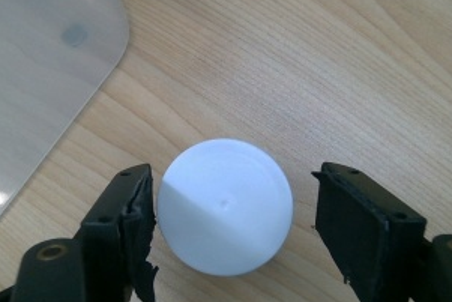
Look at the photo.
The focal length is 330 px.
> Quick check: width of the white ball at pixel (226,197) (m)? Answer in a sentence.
Side to side, the width of the white ball at pixel (226,197) is about 0.039 meters.
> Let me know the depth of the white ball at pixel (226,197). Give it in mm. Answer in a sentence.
Looking through the camera, the white ball at pixel (226,197) is about 96 millimeters away.
